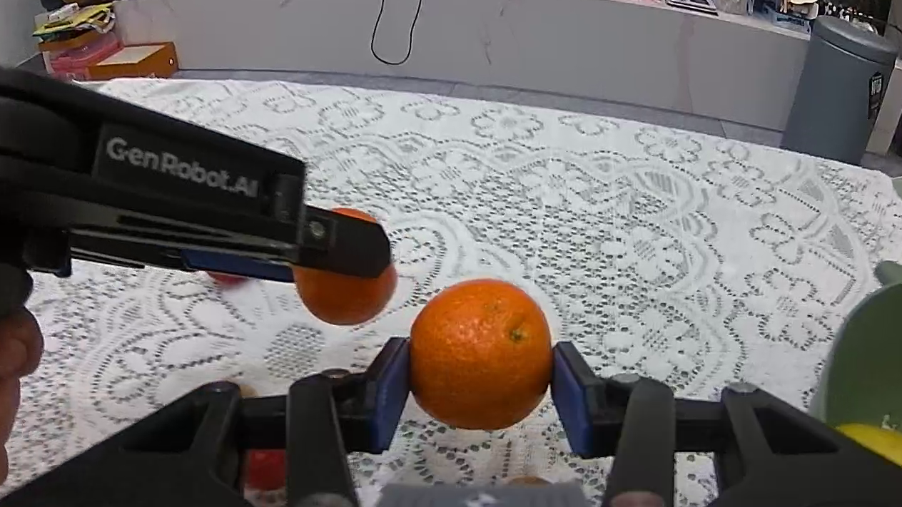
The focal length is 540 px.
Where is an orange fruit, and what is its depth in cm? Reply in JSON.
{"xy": [480, 339], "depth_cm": 12.9}
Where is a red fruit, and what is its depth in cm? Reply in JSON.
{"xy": [266, 471], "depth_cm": 17.9}
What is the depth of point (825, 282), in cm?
29.9
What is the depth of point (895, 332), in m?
0.18
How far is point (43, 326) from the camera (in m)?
0.24
